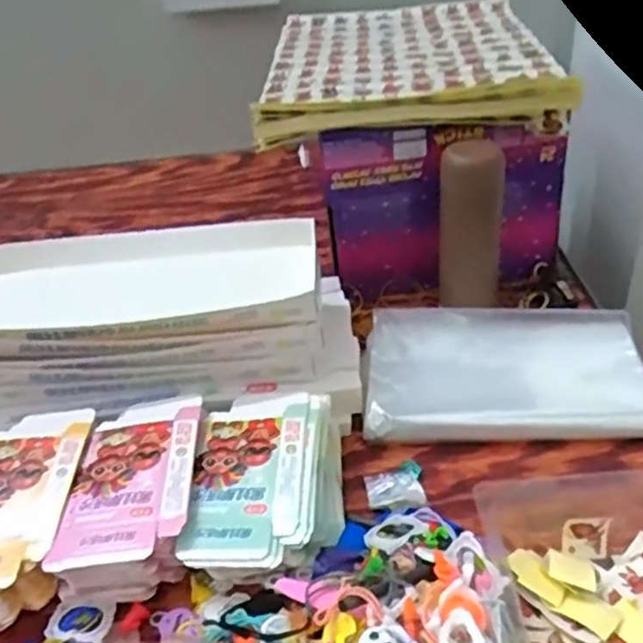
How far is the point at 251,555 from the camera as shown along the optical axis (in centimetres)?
46.4

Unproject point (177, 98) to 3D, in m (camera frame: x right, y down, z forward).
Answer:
(-0.282, -0.435, 1.361)

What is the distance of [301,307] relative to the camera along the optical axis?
1.857 feet

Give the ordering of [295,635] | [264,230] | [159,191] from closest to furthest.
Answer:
1. [295,635]
2. [264,230]
3. [159,191]

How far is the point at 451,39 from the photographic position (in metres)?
0.841

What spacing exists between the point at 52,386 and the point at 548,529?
1.371ft

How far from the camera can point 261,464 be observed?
0.520 metres

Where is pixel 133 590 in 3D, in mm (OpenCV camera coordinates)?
(-132, 189, 488)

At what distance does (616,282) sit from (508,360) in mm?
481

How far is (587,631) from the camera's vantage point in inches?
17.23

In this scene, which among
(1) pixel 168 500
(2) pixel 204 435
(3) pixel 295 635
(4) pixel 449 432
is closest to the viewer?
(3) pixel 295 635

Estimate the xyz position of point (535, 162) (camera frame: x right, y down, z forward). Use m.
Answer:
(0.220, -0.163, 0.714)

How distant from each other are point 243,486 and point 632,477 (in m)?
0.310

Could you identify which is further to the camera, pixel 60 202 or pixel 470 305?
pixel 60 202

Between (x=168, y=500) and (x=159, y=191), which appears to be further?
(x=159, y=191)

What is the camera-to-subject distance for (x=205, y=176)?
1124 millimetres

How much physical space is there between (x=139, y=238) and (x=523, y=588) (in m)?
0.447

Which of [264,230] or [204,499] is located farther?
[264,230]

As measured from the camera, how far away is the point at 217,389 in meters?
0.606

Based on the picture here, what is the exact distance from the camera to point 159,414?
555mm

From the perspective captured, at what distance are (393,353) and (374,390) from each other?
51 millimetres

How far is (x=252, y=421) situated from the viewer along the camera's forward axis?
54.8cm

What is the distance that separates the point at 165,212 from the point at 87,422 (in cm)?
55.1
